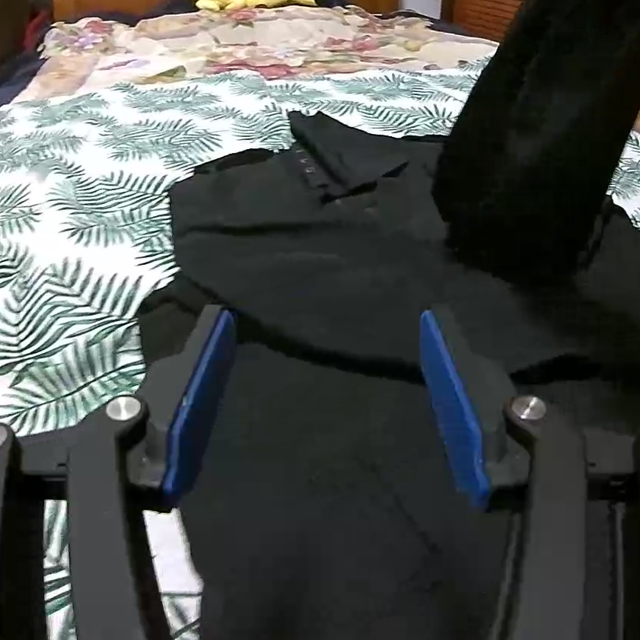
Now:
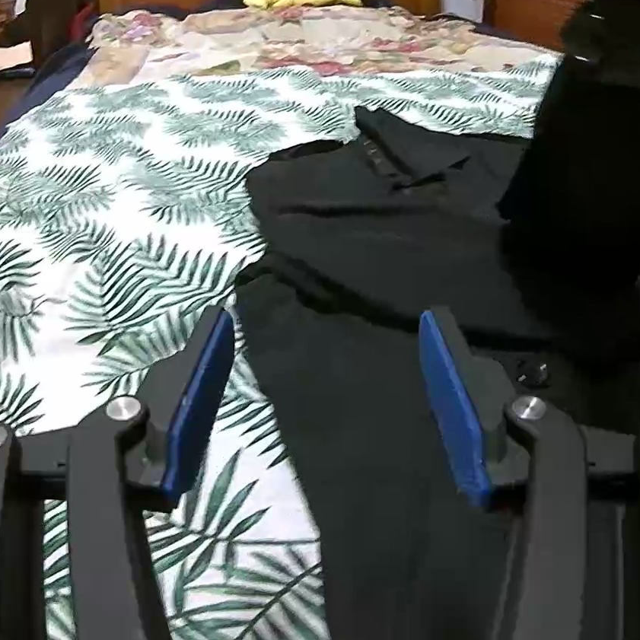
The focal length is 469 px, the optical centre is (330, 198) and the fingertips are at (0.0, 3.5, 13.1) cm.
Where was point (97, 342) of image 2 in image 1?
[9, 373]
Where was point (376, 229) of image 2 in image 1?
[298, 248]
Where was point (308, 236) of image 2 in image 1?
[217, 259]
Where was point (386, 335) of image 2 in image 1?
[303, 364]
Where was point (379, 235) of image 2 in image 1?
[301, 254]
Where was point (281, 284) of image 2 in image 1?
[184, 313]
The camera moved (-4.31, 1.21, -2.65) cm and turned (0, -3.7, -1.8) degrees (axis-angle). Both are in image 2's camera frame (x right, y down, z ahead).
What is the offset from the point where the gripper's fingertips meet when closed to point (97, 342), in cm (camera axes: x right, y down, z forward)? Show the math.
Match in image 1: (9, 373)
Lens distortion: too large to triangulate
Estimated depth ≈ 28.4 cm
Right of the camera ≈ -16.1 cm
Down from the camera ≈ 9.9 cm
From the fingertips = (right, down, depth) - fingertips = (-16.1, 9.9, 28.4) - (0.0, 3.5, 13.1) = (-16.1, 6.4, 15.3) cm
Is that point where the fingertips would close? no
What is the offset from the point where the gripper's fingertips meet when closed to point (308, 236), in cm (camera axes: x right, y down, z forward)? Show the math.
Match in image 1: (217, 259)
Lens distortion: small
Without the rotation = (217, 259) rotated by (0, 3.7, 1.8) degrees = (247, 255)
Shift in x = 247 - 308 = -61 px
Pixels from centre = 247 - 330 = -83 px
Depth = (focal length * move right - pixels from centre * move ahead) / shift = (469 * (-4.31) - (-83) * (-2.65)) / (-61) = (-2021.39 - 219.95) / (-61) = -2241.34 / (-61) = 36.7 cm
Right of the camera = (x - centre x) * depth / focal length = (308 - 330) * 36.7 / 469 = -1.7 cm
Down from the camera = (y - centre y) * depth / focal length = (236 - 198) * 36.7 / 469 = 3.0 cm
From the fingertips = (right, down, depth) - fingertips = (-1.7, 3.0, 36.7) - (0.0, 3.5, 13.1) = (-1.7, -0.5, 23.6) cm
Is that point where the fingertips would close? no
